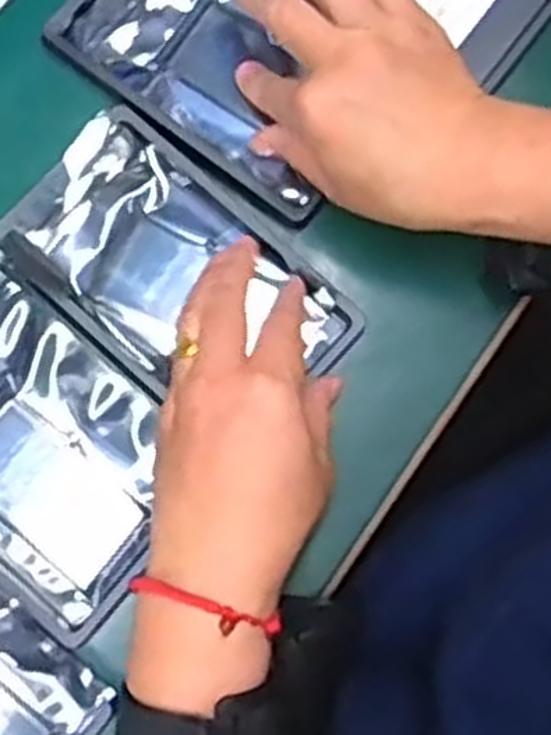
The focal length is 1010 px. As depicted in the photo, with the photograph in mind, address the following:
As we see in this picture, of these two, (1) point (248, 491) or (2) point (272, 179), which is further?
(2) point (272, 179)

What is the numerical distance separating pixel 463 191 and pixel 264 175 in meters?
0.115

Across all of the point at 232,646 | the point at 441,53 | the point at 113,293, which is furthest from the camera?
the point at 113,293

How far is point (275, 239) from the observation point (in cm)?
47.7

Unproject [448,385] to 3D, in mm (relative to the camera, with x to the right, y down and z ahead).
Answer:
(82, 8, 485)

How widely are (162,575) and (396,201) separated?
0.579 ft

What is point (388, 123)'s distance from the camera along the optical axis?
1.330ft

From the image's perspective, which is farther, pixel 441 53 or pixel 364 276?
pixel 364 276

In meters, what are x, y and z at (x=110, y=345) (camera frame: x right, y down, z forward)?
(-0.074, -0.010, 0.456)

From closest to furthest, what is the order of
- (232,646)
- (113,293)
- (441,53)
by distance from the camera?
1. (232,646)
2. (441,53)
3. (113,293)

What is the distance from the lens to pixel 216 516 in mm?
397

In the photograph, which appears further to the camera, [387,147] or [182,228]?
[182,228]

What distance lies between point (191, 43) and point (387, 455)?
222 millimetres

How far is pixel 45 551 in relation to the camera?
45.9cm

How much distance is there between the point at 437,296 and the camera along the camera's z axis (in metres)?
0.489

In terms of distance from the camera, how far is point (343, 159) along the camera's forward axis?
413mm

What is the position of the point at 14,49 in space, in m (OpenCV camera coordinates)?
(-0.133, -0.161, 0.497)

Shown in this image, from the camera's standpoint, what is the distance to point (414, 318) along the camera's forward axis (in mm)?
490

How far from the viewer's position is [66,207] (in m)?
0.467

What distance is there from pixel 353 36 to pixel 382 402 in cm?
17.2

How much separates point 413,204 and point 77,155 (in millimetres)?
166

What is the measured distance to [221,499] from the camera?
1.306ft

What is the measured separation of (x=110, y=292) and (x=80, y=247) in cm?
2.6
